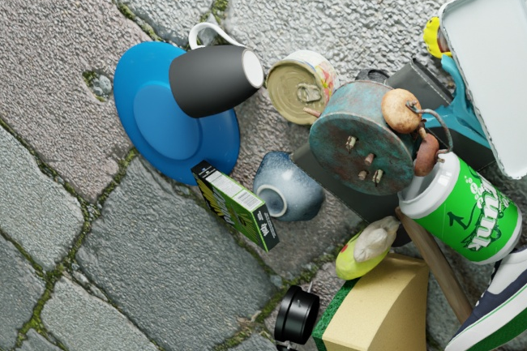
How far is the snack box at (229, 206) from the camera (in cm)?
105.8
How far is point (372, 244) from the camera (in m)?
0.91
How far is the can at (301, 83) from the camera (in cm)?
92.7
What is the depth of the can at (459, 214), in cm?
86.3
